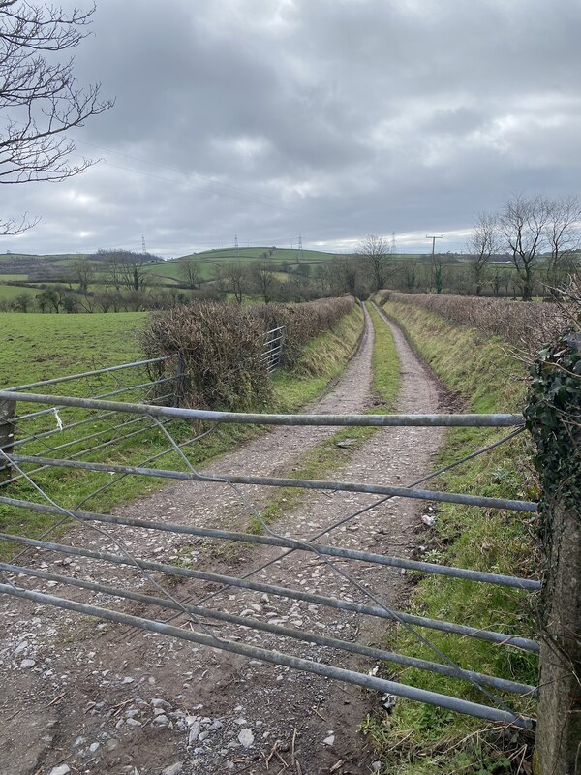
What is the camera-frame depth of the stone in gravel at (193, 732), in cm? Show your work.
Opposite edges: (197, 720), (191, 744)
Actual size parallel to the image plane ≈ 14.4 cm
Apparent size = √((197 − 191)² + (744 − 720)²) = 25 px
Focal length ≈ 490 px
Depth = focal length × actual size ÷ apparent size = 490 × 14.4 ÷ 25 = 282.2 cm
